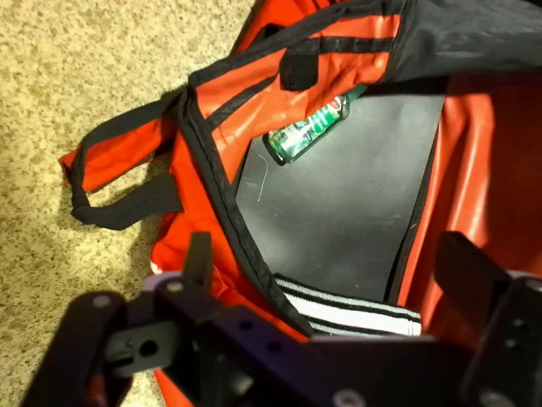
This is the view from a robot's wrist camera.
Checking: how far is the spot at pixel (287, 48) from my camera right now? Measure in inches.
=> Around 13.7 inches.
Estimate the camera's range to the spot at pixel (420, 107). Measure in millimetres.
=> Approximately 469 millimetres.
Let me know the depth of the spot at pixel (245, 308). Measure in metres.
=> The camera is 0.098 metres from the spot at pixel (245, 308).
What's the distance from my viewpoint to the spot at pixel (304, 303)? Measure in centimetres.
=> 36.6 centimetres.
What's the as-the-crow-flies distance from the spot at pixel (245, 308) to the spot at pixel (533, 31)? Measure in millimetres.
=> Close to 386 millimetres.
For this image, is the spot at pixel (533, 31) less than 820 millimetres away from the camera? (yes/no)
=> yes
